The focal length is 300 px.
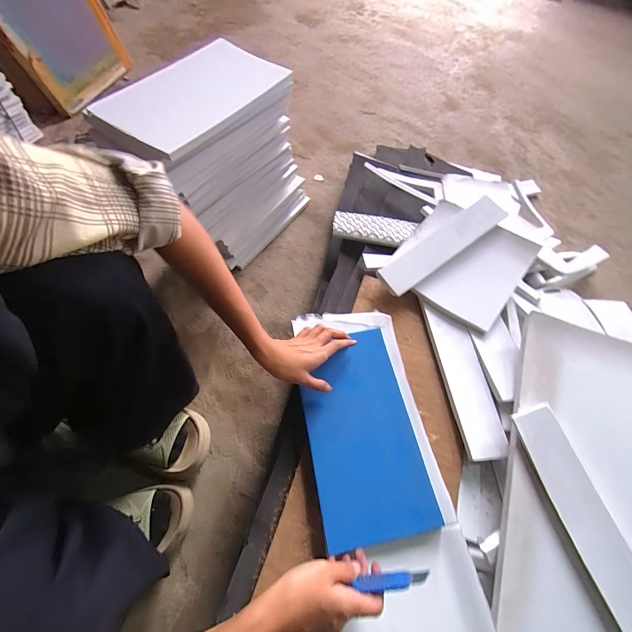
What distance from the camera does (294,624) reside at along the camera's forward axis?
263 mm

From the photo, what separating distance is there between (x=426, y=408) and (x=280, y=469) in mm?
246

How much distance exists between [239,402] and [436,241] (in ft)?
1.605

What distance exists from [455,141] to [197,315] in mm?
1041

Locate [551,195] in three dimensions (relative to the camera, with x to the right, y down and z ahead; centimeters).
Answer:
(69.8, -35.8, 87.6)

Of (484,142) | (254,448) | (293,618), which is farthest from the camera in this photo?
(484,142)

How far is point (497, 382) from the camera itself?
1.553ft

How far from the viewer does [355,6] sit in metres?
1.600

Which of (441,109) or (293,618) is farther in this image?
(441,109)

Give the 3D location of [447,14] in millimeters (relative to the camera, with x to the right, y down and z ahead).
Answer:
(716, -1633, 1600)

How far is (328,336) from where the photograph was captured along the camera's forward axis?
453 millimetres

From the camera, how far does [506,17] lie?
1.674 meters

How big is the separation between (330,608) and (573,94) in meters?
1.721

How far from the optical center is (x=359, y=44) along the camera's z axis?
52.59 inches

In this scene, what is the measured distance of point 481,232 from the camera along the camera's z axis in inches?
22.59

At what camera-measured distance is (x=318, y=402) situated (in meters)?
0.446

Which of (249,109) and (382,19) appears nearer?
(249,109)

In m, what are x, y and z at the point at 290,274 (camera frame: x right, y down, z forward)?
(-0.061, -0.100, 0.714)

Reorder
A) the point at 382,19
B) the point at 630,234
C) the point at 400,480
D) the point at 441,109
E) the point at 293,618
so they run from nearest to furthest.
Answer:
the point at 293,618 < the point at 400,480 < the point at 630,234 < the point at 441,109 < the point at 382,19

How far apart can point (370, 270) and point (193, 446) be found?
451 millimetres

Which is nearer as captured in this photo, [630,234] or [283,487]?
[283,487]

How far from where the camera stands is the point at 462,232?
573 mm

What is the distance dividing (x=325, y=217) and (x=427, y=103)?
0.755 m
